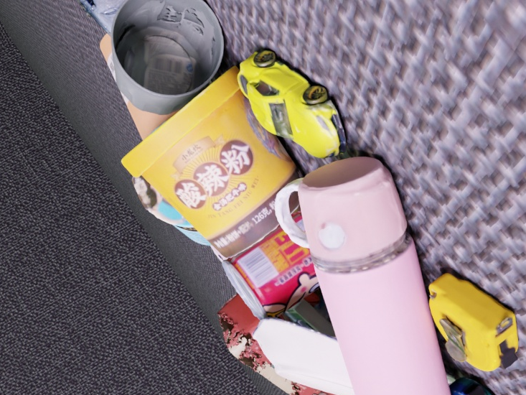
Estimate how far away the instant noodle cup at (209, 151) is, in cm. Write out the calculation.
Edge pixels: (175, 113), (273, 230)
Physical span ≈ 12.4 cm
Span in pixels = √((273 − 175)² + (230 − 113)²) = 153 px
Focal length ≈ 660 px
Distance = focal length × physical span ÷ span in pixels = 660 × 12.4 ÷ 153 = 53.5 cm
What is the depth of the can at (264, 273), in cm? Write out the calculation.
Edge pixels: (238, 294), (308, 250)
Physical span ≈ 7.1 cm
Span in pixels = √((308 − 238)² + (294 − 250)²) = 83 px
Distance = focal length × physical span ÷ span in pixels = 660 × 7.1 ÷ 83 = 56.5 cm
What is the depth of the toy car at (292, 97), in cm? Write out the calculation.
Edge pixels: (239, 68), (346, 143)
Physical span ≈ 8.7 cm
Span in pixels = √((346 − 239)² + (143 − 68)²) = 131 px
Distance = focal length × physical span ÷ span in pixels = 660 × 8.7 ÷ 131 = 43.8 cm
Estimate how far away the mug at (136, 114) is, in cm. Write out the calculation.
Edge pixels: (99, 43), (163, 123)
Physical span ≈ 10.5 cm
Span in pixels = √((163 − 99)² + (123 − 43)²) = 102 px
Distance = focal length × physical span ÷ span in pixels = 660 × 10.5 ÷ 102 = 67.9 cm
